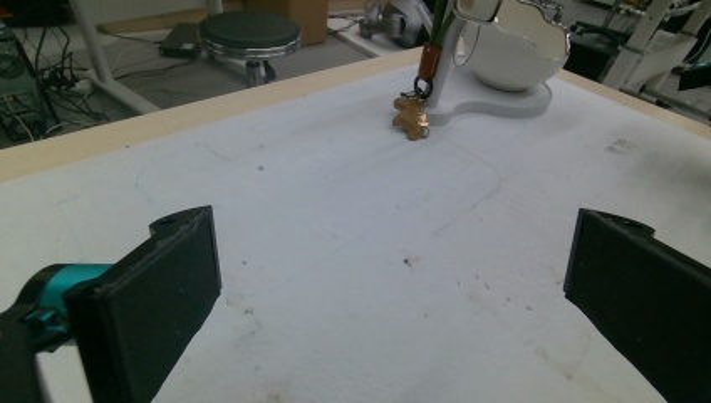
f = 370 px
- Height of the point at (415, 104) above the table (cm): 2.0
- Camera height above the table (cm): 20.6
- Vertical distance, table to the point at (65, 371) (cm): 0.0
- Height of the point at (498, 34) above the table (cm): 8.5
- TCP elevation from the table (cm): 12.6
